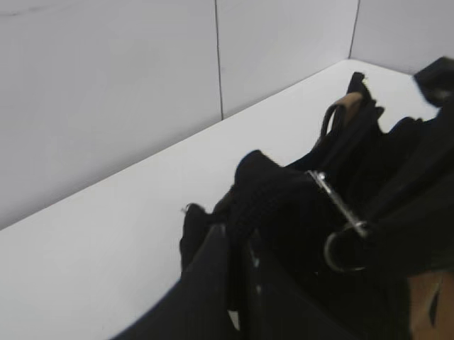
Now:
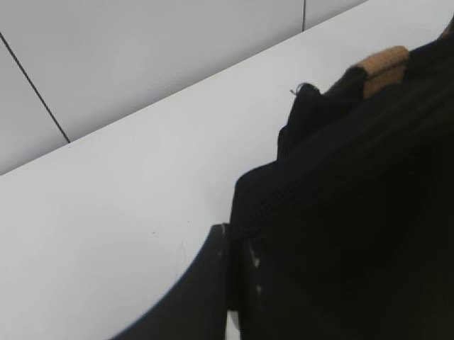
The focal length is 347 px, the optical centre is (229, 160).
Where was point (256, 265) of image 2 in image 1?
on the gripper
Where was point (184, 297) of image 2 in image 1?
on the gripper
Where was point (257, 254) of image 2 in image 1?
on the gripper
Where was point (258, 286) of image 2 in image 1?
on the gripper
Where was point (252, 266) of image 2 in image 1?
on the gripper
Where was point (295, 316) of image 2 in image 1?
on the gripper
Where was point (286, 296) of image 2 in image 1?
on the gripper
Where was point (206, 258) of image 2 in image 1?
on the gripper
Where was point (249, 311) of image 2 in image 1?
on the gripper
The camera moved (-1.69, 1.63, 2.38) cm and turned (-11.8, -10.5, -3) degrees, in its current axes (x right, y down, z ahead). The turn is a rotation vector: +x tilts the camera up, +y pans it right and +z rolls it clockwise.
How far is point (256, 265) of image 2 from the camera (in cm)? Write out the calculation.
In image 1: it moves with the camera, so can't triangulate
Estimated depth ≈ 8.9 cm
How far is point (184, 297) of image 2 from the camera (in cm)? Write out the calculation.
In image 1: it moves with the camera, so can't triangulate
Estimated depth ≈ 7.5 cm
